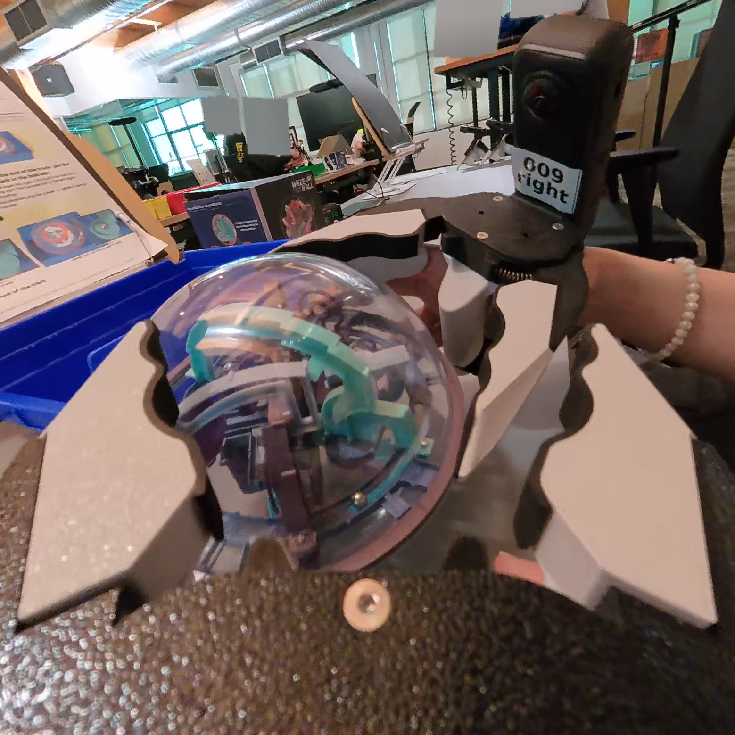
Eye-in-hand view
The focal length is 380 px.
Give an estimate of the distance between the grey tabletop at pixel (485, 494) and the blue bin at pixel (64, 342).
roughly 18.4 inches
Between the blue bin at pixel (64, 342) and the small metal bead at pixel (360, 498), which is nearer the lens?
the small metal bead
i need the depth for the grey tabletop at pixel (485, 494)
roughly 8.9 inches
